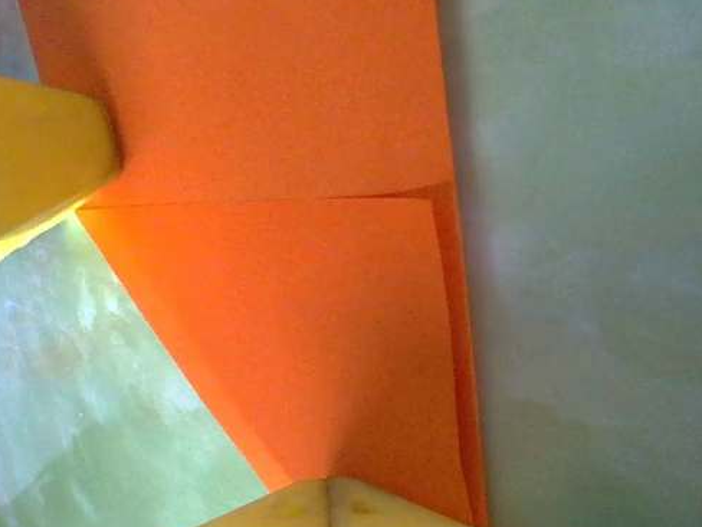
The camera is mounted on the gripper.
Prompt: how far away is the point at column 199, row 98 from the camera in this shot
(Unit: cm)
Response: 8.9

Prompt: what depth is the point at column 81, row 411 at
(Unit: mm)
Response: 157

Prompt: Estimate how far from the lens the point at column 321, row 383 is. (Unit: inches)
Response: 3.4

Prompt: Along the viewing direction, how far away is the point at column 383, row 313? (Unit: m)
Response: 0.077

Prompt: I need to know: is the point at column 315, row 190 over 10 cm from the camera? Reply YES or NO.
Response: NO

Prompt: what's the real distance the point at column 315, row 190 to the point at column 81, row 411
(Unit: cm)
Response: 12.0

